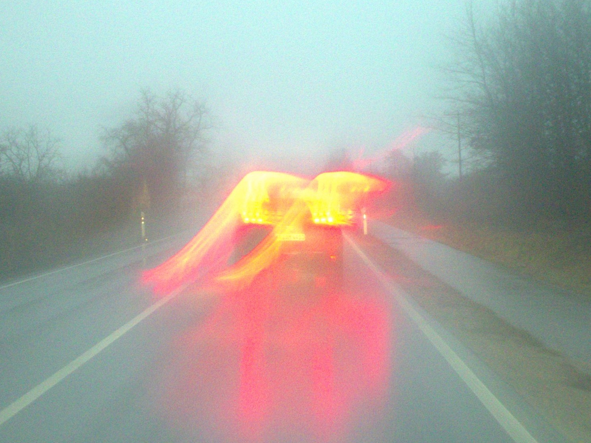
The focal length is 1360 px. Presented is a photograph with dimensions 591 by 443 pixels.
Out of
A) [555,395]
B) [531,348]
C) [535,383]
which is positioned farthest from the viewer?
[531,348]

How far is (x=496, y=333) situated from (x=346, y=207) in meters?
4.86

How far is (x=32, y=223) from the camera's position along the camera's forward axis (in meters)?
45.0

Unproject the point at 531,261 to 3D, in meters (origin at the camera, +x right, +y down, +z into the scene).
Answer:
(5.80, 0.97, 33.50)

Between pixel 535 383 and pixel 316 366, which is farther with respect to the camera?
pixel 316 366

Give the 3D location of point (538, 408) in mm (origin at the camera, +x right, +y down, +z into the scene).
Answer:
(1820, 1393, 10188)

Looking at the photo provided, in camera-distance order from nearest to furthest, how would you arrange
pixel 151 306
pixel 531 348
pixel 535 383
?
pixel 535 383 → pixel 531 348 → pixel 151 306

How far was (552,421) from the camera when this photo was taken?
9.69 m

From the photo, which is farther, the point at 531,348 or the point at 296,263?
the point at 296,263

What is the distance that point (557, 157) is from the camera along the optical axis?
57.4 metres

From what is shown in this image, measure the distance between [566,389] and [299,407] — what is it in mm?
9472

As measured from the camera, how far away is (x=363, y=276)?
2070cm

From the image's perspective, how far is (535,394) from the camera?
11.2 meters

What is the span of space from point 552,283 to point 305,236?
8.23 metres

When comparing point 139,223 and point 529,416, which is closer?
point 529,416

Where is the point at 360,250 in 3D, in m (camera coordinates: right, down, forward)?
(0.98, 0.44, 20.74)

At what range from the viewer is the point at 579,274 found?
94.8 ft

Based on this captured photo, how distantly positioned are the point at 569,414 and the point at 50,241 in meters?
39.3

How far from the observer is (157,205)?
171 feet

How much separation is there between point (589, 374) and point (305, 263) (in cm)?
810

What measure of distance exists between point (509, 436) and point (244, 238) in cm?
1186

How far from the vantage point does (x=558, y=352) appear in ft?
46.8

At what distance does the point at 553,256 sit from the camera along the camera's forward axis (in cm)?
3268
